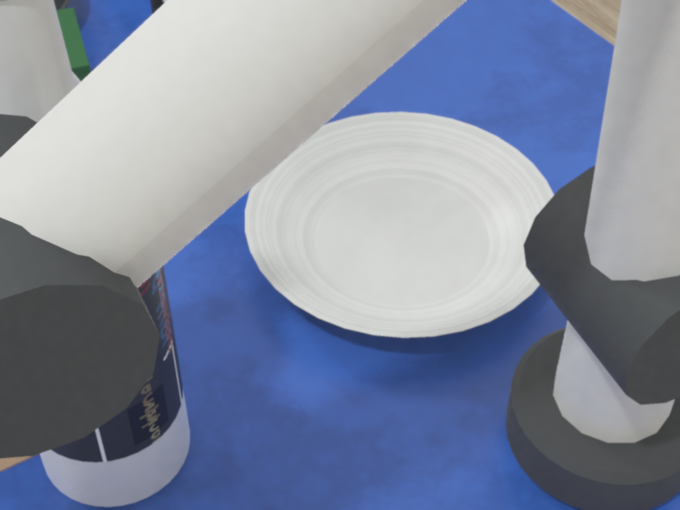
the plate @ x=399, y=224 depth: 72.1cm
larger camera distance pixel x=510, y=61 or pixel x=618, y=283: pixel x=510, y=61
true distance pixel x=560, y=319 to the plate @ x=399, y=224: 11.4cm
